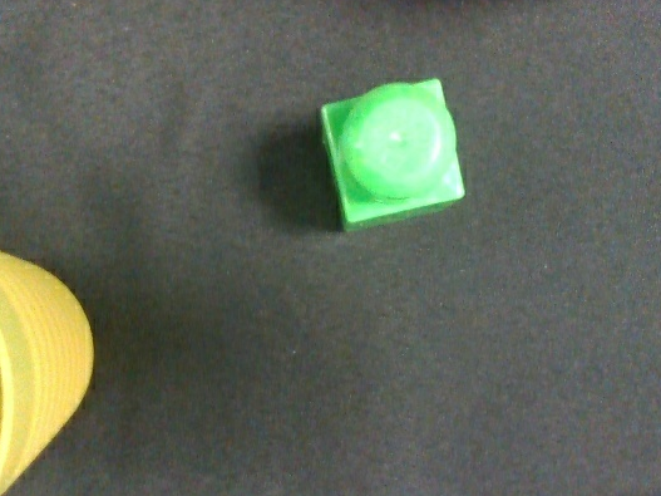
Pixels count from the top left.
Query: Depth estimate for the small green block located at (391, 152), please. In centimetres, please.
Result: Approximately 17.3 centimetres.
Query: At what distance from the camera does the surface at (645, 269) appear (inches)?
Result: Approximately 9.0 inches.
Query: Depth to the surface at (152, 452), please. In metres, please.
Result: Approximately 0.230 metres.
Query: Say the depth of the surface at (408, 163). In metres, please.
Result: Approximately 0.173 metres.
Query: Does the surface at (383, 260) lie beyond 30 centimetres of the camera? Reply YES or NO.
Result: NO.
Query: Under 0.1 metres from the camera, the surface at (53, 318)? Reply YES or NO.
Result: NO.
